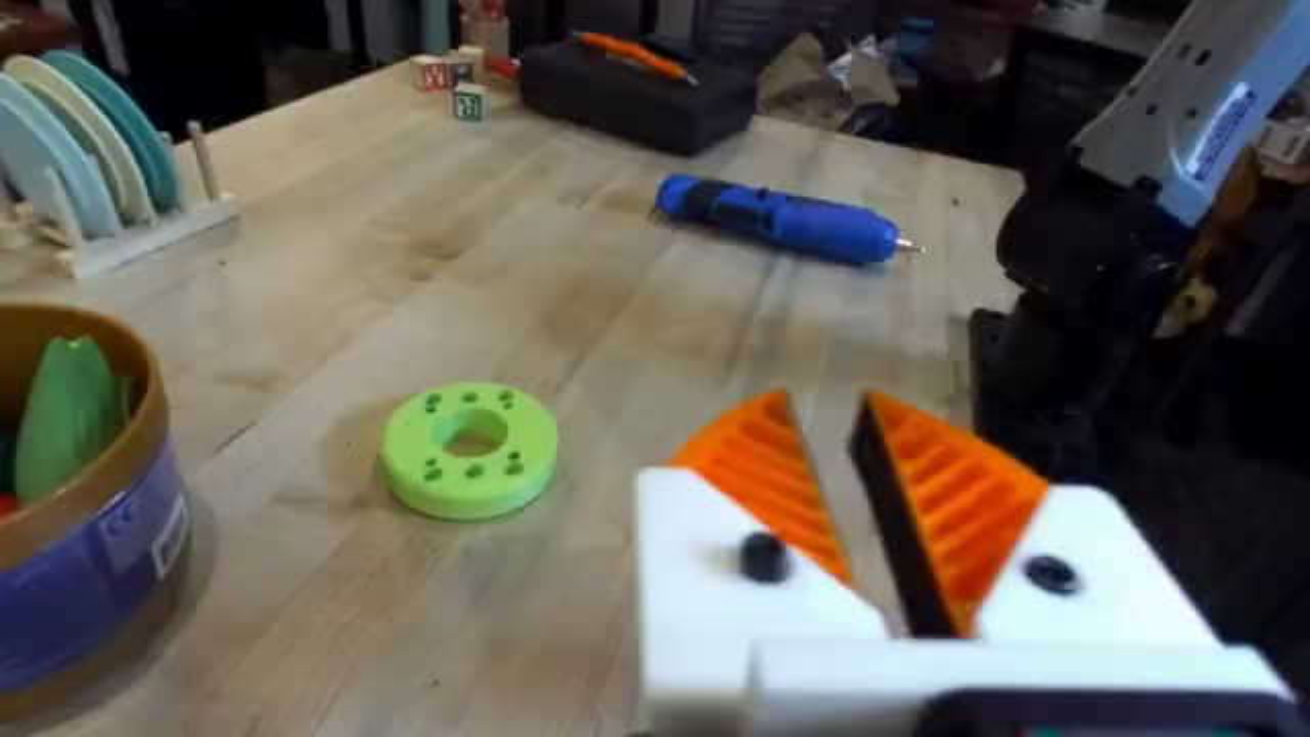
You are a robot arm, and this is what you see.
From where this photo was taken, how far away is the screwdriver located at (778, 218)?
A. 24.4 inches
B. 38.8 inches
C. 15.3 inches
A.
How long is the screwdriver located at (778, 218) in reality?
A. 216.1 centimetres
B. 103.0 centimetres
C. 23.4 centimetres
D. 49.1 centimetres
C.
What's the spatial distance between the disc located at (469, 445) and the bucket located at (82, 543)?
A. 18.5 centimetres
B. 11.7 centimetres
A.
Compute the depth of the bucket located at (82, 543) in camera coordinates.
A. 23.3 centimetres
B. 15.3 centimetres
A.
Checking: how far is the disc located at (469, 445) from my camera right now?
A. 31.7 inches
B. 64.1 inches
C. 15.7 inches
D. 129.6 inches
C.
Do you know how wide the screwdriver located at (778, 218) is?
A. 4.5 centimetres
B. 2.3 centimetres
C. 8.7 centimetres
A.
